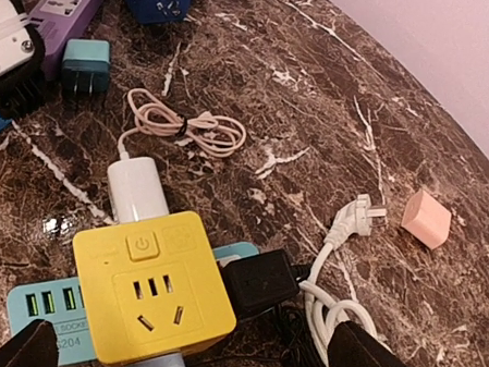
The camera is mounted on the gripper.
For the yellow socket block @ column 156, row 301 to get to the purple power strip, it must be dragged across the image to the left.
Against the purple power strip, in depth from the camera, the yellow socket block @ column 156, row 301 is closer.
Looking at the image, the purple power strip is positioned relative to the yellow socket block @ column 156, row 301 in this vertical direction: up.
